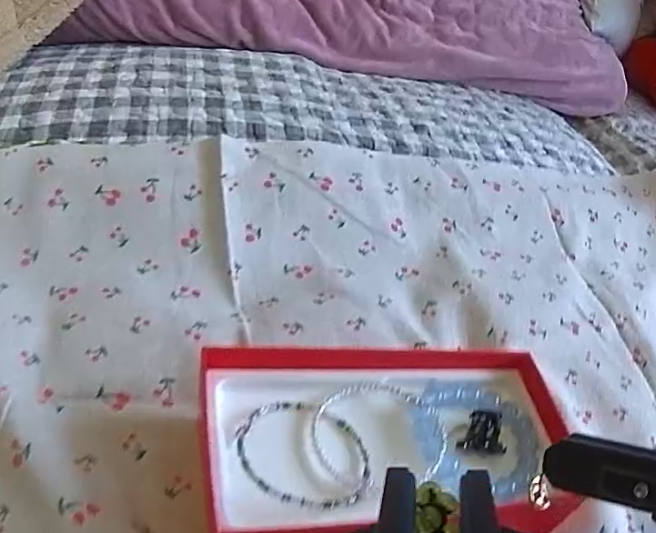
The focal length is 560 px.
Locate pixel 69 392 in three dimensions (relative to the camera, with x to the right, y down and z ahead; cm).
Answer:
(-13.7, 6.0, 26.6)

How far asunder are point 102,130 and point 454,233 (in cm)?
28.3

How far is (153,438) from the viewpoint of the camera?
0.863 ft

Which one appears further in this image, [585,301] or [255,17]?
[255,17]

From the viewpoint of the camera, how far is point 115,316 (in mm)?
304

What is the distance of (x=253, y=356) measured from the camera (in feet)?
0.84

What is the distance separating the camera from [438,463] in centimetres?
24.2

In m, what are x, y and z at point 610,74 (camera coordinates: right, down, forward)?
(0.397, -0.299, 0.717)

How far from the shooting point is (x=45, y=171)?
1.138ft

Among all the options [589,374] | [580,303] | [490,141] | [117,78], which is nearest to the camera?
[589,374]

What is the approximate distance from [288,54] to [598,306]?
409mm

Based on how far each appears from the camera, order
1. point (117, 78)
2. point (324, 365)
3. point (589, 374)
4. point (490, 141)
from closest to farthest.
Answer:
point (324, 365) < point (589, 374) < point (117, 78) < point (490, 141)

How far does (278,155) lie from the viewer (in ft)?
1.33

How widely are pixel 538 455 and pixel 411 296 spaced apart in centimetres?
15.0

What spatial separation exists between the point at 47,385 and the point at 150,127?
21.5cm

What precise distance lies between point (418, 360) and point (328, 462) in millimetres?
74

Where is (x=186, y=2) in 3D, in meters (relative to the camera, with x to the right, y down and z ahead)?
(-0.157, -0.278, 0.531)

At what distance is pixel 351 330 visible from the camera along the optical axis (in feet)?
1.10

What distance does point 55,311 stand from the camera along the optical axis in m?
0.30

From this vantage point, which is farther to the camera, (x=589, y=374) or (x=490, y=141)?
(x=490, y=141)

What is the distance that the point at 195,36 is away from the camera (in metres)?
0.55

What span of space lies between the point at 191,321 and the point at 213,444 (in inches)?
4.18
